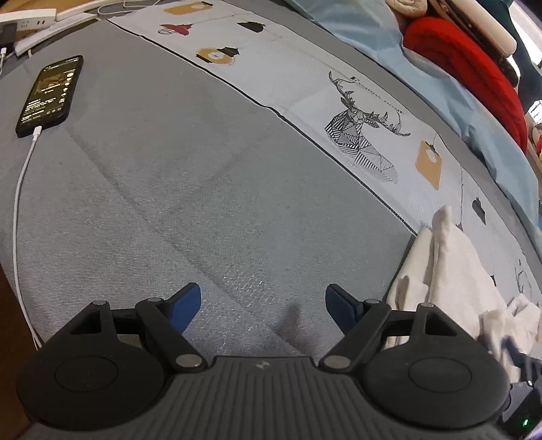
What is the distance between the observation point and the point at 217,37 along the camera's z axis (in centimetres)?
35.2

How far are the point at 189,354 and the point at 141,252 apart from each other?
14.3 cm

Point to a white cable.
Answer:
[15,220]

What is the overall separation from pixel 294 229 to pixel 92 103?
11.08 inches

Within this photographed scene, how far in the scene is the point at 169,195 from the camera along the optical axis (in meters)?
0.21

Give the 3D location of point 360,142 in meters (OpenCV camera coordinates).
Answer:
(0.134, -0.116, 0.322)

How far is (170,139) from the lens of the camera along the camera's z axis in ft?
0.77

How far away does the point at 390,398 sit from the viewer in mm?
43

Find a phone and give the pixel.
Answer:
(51, 95)

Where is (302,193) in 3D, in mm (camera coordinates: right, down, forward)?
(38, -33, 252)

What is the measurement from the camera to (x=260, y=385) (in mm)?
52

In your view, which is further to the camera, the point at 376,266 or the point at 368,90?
the point at 368,90

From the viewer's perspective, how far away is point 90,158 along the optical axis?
0.660 feet

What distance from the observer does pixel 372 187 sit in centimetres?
28.9

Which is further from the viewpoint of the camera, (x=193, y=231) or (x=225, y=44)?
(x=225, y=44)

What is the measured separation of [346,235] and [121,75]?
35.1cm

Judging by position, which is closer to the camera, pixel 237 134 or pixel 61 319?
pixel 61 319

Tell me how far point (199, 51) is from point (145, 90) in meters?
0.13

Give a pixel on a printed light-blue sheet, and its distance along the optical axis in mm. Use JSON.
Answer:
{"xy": [356, 129], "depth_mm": 333}

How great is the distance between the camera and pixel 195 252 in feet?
0.65
